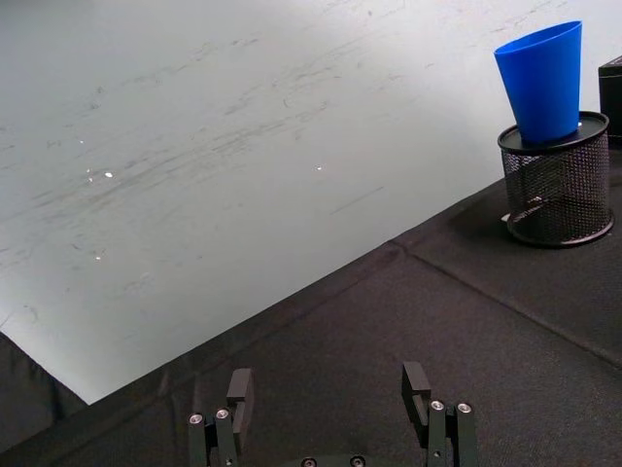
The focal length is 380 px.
Operator: From the camera, how far is the blue cup?
Robot: ~29.4 cm.
Operator: What is the length of the blue cup at its widest or tallest, whichever is longer?
Robot: ~9.4 cm.
